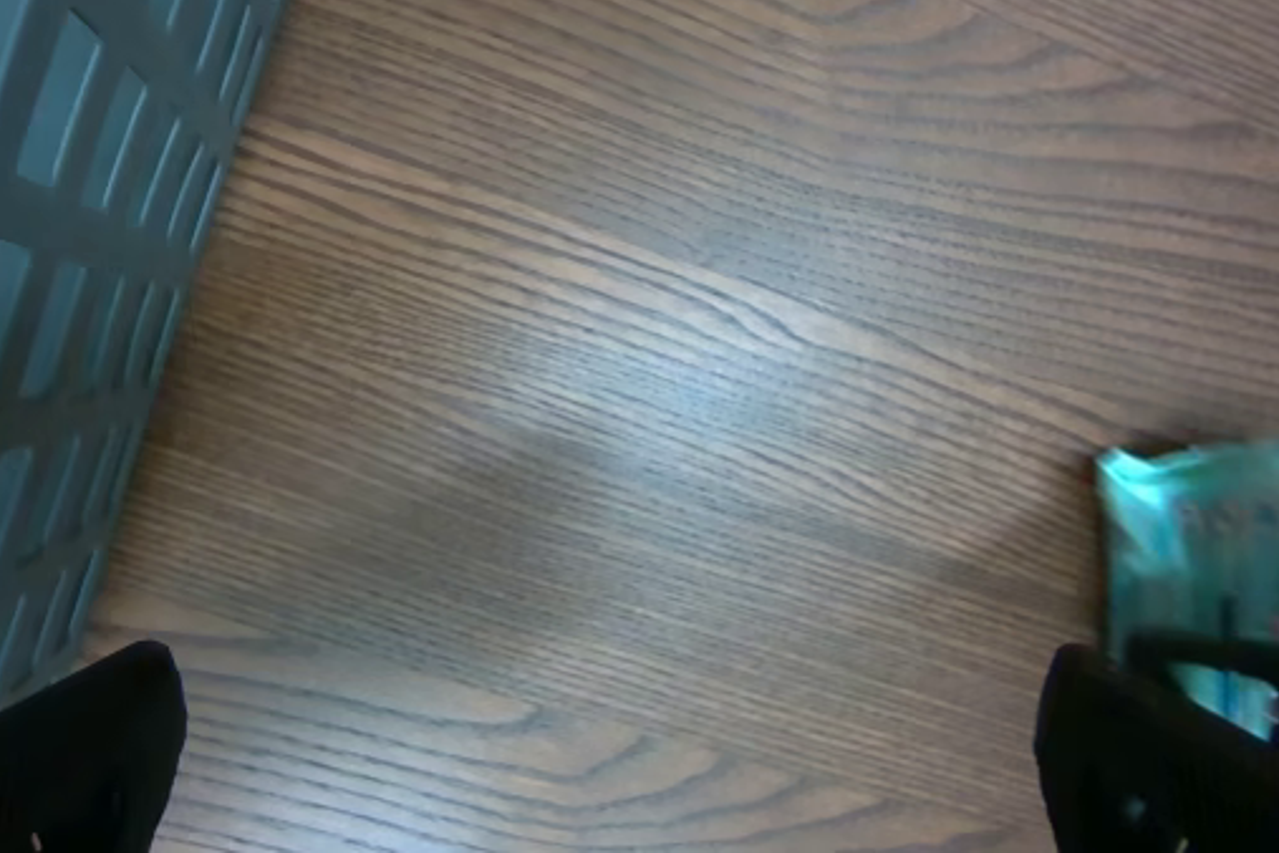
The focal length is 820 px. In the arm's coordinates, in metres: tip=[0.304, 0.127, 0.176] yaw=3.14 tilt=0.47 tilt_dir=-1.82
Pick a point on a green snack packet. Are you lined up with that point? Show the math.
Green snack packet: pixel (1207, 508)
Where the gripper would land: (527, 497)
Error right in the picture: about 0.234 m
Error up in the picture: about -0.002 m
Picture right, in the arm's axes = (cos(yaw), sin(yaw)) = (cos(3.14), sin(3.14)) = (-1.000, 0.002)
Picture up, in the arm's axes = (-sin(yaw), cos(yaw)) = (-0.002, -1.000)
Move = error right * picture right + error up * picture up = 0.234 * (-1.000, 0.002) + (-0.002) * (-0.002, -1.000) = (-0.234, 0.002) m
Goal = tip + move = (0.304, 0.127) + (-0.234, 0.002) = (0.070, 0.129) m
Length of the move = sqrt((-0.234)^2 + 0.002^2) = 0.234 m
Lined up (within 0.02 m)? 0.234 >= 0.02, so no
